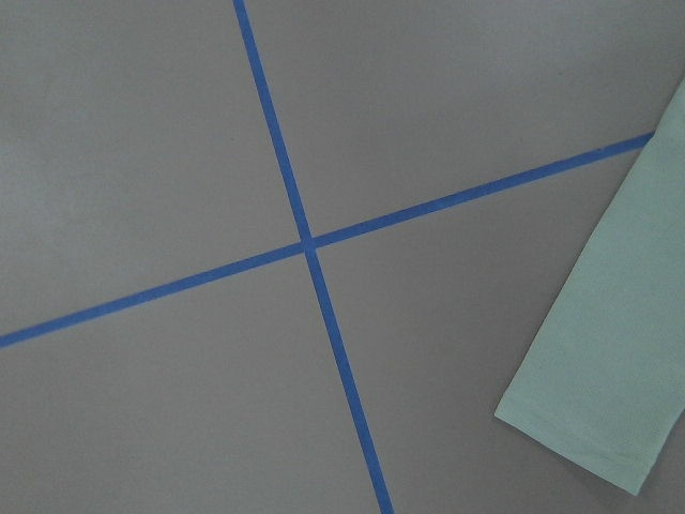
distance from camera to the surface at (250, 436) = 41.2 cm.
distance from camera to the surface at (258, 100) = 45.4 cm.
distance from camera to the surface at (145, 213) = 44.5 cm.
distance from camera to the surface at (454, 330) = 41.4 cm.
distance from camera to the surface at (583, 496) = 38.9 cm.
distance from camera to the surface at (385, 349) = 41.5 cm.
